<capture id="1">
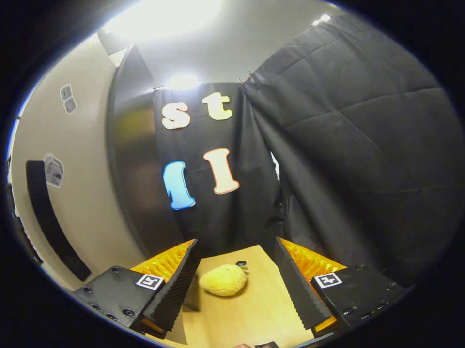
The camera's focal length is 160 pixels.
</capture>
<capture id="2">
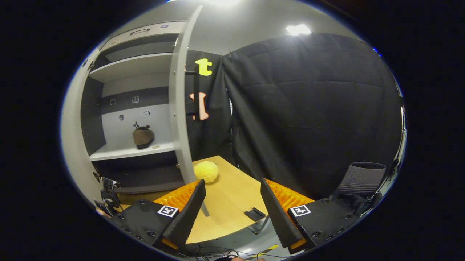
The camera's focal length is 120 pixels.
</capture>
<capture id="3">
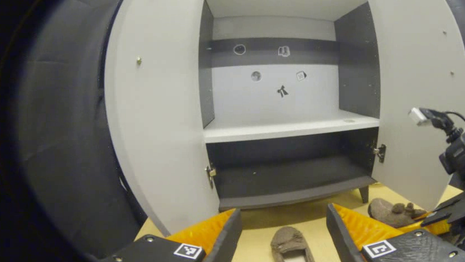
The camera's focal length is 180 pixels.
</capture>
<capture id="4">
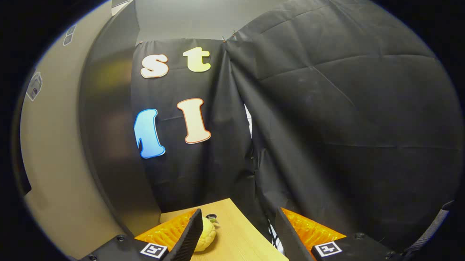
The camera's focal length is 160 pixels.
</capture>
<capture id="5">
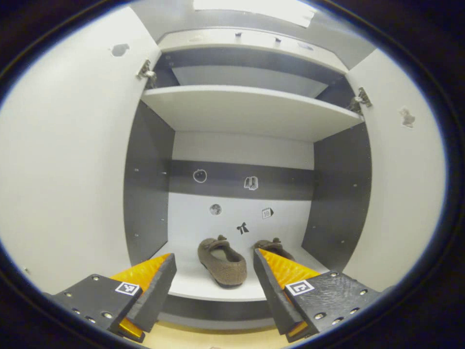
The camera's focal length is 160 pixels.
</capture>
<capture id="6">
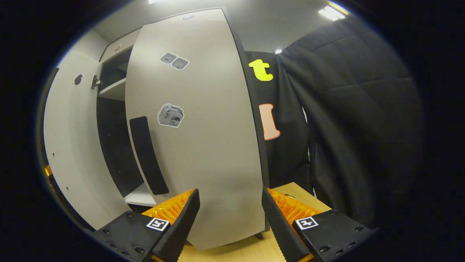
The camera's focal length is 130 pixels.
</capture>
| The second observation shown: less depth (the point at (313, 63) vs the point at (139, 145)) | point at (139, 145) |
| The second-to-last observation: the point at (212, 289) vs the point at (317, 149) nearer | point at (212, 289) |
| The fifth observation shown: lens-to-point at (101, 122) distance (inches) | 5.9 |
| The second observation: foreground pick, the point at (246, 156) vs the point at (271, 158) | point at (271, 158) |
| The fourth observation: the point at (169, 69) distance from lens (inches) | 35.1 |
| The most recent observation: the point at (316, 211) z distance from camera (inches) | 2.8 |
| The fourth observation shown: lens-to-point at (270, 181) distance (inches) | 33.1 |
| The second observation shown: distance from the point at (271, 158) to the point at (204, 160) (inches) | 23.1 |
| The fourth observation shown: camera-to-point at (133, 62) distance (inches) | 30.6 |
